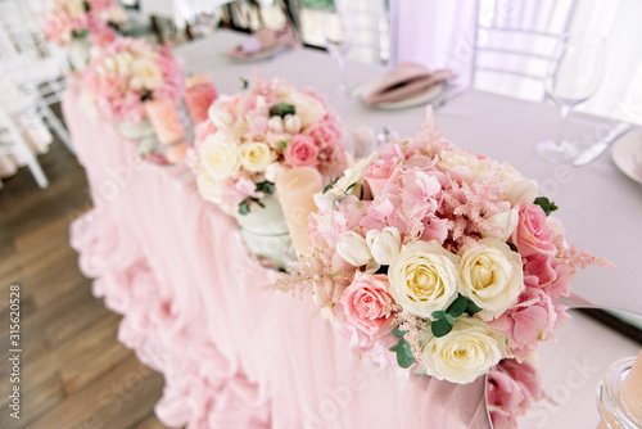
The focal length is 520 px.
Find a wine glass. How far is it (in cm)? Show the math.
Location: (572, 86)
Edges: (552, 162), (586, 32)
Size in the image = sqrt((586 - 552)^2 + (162 - 32)^2) = 134 px
True size: about 20.7 cm
Distance from the camera = focal length * true size / size in the image = 520 * 20.7 / 134 = 80.3 cm
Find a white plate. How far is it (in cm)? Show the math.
Location: (405, 102)
Edges: (360, 95), (439, 95)
Size in the image = 439 - 360 = 79 px
True size: about 16.5 cm
Distance from the camera = focal length * true size / size in the image = 520 * 16.5 / 79 = 108.6 cm
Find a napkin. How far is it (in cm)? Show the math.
Location: (406, 84)
Edges: (364, 96), (448, 70)
Size in the image = sqrt((448 - 364)^2 + (96 - 70)^2) = 88 px
True size: about 18.7 cm
Distance from the camera = focal length * true size / size in the image = 520 * 18.7 / 88 = 110.5 cm
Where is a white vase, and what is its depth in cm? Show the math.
Location: (266, 231)
Edges: (256, 203), (279, 267)
Size in the image = sqrt((279 - 256)^2 + (267 - 203)^2) = 68 px
True size: about 10.6 cm
Distance from the camera = focal length * true size / size in the image = 520 * 10.6 / 68 = 81.1 cm
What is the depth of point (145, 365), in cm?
139.2
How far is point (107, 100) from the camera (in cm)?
110.2
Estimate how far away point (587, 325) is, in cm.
73.0
